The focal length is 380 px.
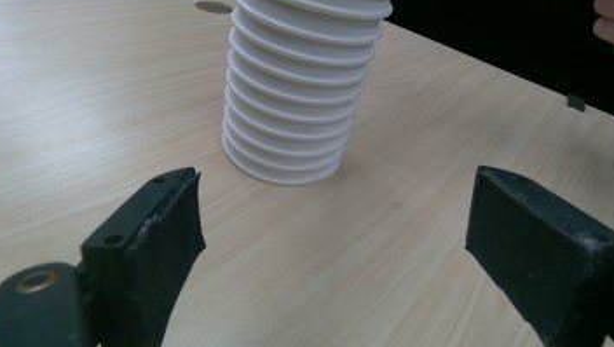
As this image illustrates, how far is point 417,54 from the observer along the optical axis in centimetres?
50.9

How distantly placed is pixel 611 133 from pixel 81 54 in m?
0.556

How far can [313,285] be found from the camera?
19.1cm

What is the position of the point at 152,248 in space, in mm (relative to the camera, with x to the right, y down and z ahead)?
(-30, 14, 72)

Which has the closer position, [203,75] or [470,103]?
[203,75]

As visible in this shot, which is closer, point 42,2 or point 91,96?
point 91,96

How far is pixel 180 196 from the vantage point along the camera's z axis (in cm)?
8.6

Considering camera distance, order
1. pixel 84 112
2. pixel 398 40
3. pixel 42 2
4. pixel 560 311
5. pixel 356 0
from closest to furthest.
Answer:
pixel 560 311
pixel 356 0
pixel 84 112
pixel 42 2
pixel 398 40

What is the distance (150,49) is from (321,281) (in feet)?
0.942

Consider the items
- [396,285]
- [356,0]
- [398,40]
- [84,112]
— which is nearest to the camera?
[356,0]

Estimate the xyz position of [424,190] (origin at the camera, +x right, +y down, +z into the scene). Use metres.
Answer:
(0.084, 0.012, 0.273)

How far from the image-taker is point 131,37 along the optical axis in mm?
372

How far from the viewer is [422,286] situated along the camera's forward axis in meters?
0.204

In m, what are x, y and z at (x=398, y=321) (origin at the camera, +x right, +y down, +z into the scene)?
(0.044, 0.071, 0.185)

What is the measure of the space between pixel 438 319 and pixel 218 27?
390 mm

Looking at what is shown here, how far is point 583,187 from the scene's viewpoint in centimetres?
32.2

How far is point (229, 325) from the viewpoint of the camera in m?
0.166

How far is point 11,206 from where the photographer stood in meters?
0.189

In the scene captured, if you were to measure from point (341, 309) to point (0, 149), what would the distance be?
0.215m

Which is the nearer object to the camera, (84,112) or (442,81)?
(84,112)

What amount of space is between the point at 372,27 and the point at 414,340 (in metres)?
0.158

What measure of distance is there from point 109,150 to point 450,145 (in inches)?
10.58

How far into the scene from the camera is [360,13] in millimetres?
184
